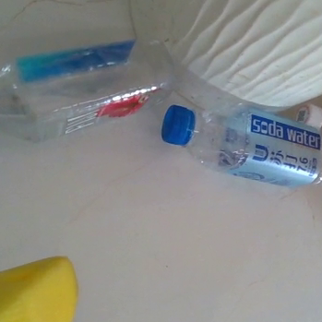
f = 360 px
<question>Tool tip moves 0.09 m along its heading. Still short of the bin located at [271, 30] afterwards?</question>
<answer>Yes.</answer>
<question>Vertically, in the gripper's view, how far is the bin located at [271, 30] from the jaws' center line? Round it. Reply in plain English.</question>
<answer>In the wrist camera image, the vertical offset of the bin located at [271, 30] from the gripper's pointing line is 0.04 m up.</answer>
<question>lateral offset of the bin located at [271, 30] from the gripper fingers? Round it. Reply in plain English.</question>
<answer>Measured sideways from the fingers, the position of the bin located at [271, 30] is 0.03 m to the right.</answer>
